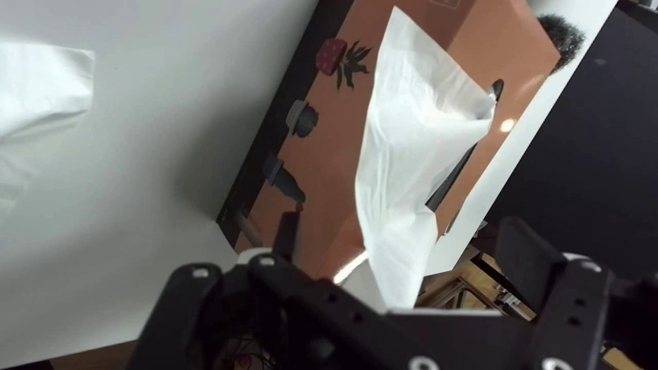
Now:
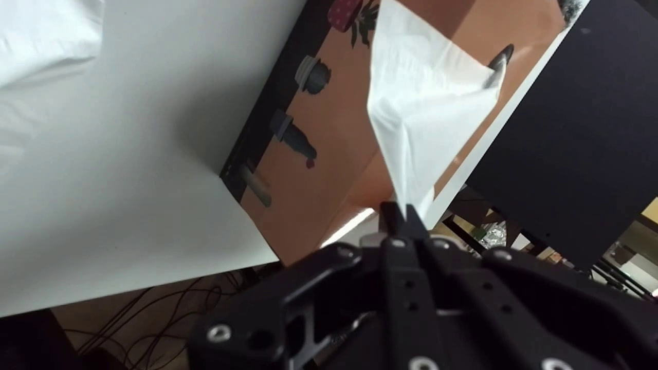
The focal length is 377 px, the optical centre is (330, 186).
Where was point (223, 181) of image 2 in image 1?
[220, 227]
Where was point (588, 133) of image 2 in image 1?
[613, 165]
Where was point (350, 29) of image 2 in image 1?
[336, 72]
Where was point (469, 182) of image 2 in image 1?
[488, 219]
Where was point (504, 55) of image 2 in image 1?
[493, 90]
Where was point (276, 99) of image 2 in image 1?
[269, 144]
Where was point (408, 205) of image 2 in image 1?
moved
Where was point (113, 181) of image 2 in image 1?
[107, 229]
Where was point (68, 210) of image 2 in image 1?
[60, 260]
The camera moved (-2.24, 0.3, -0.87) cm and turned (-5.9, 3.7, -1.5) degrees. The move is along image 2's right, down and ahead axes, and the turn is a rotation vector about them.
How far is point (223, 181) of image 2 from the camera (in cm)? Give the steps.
In image 1: (220, 227)
Lens distortion: small
Corrected for the turn = (220, 227) rotated by (5.9, -3.7, 1.5) degrees = (193, 185)
Shift in x = 193 − 223 = -30 px
Pixels from centre = 193 − 330 = -137 px
Depth = (focal length × move right − pixels from centre × move ahead) ÷ shift = (377 × (-2.24) − (-137) × (-0.87)) ÷ (-30) = (-844.48 − 119.19) ÷ (-30) = -963.67 ÷ (-30) = 32.1 cm
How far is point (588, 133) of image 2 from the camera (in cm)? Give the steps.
In image 1: (613, 165)
Lens distortion: small
Corrected for the turn = (613, 165) rotated by (5.9, -3.7, 1.5) degrees = (580, 134)
Shift in x = 580 − 588 = -8 px, too small to triangulate
Estimated depth ≈ 74.2 cm
